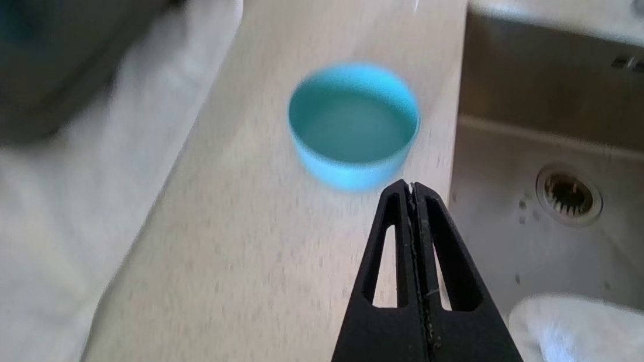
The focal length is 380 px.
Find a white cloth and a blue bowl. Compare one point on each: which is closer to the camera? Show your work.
White cloth: at (80, 180), depth ≈ 32.0 cm
Blue bowl: at (353, 114), depth ≈ 36.6 cm
Compare the depths: 32.0 < 36.6
Closer: white cloth
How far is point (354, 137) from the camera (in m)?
0.357
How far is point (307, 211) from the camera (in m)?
0.333
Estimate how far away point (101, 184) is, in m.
0.321
